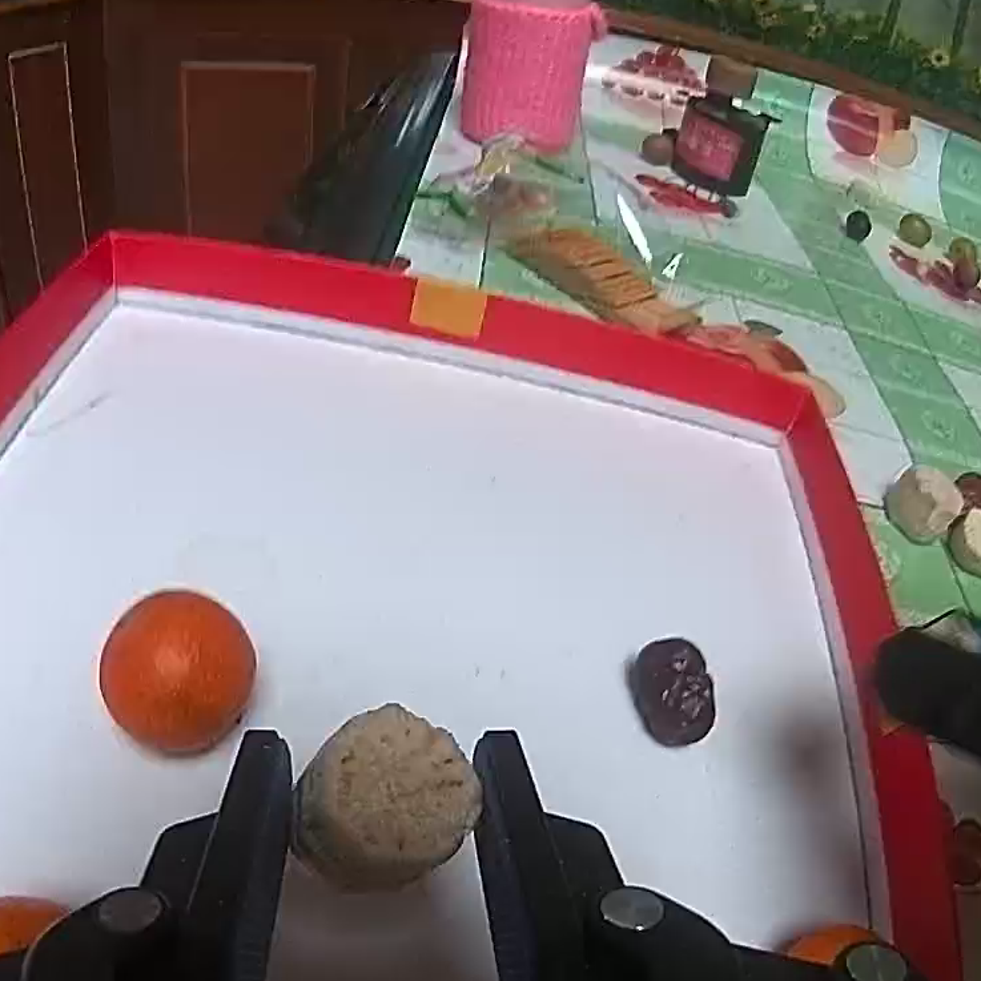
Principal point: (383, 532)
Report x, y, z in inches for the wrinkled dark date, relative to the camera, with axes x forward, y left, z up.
(7.1, -2.7, -1.4)
